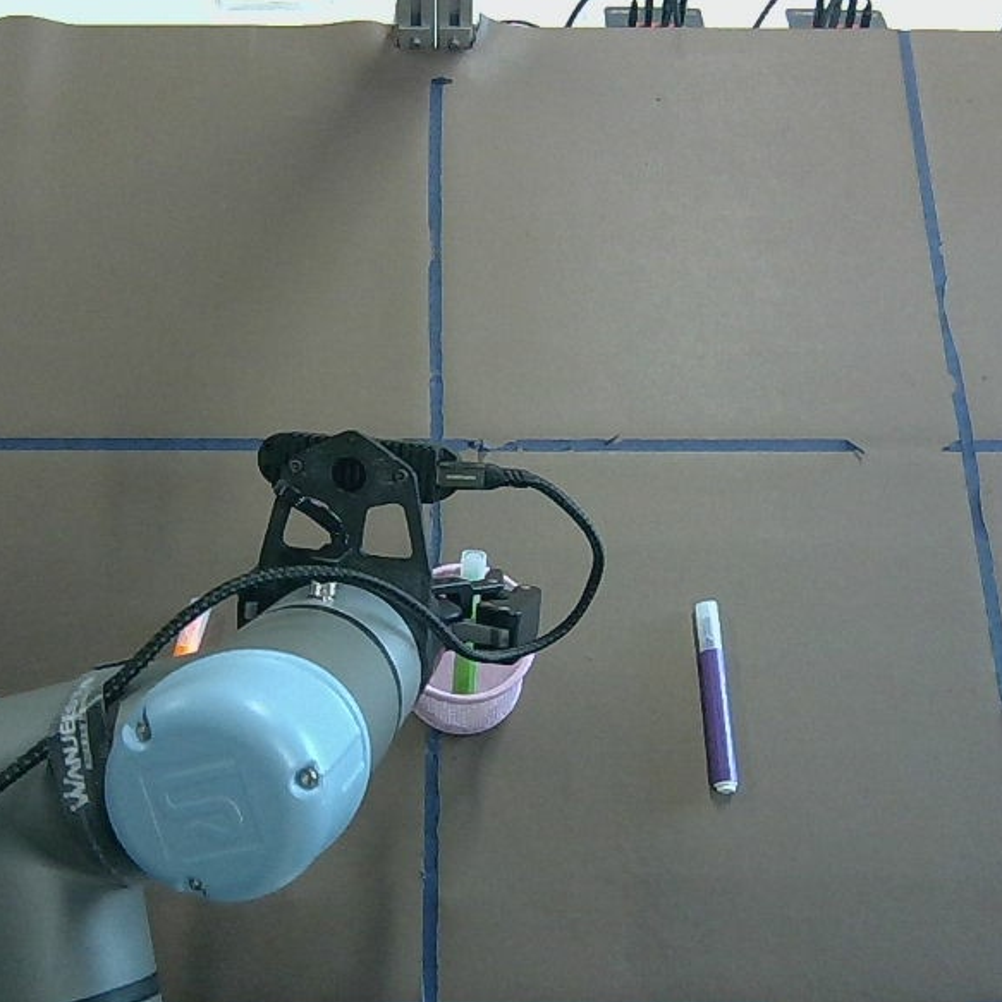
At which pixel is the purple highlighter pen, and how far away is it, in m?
(708, 616), 0.852 m
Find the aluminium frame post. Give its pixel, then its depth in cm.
(433, 11), 99.2 cm
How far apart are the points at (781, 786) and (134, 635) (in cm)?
45.8
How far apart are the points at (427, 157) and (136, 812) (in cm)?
74.7
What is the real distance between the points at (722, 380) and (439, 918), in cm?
45.3
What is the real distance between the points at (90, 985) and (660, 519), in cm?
57.6
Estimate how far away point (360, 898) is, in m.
0.78
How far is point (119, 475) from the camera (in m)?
0.89
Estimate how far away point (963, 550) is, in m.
0.87
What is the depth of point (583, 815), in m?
0.80
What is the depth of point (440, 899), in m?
0.78
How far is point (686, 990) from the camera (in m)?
0.76
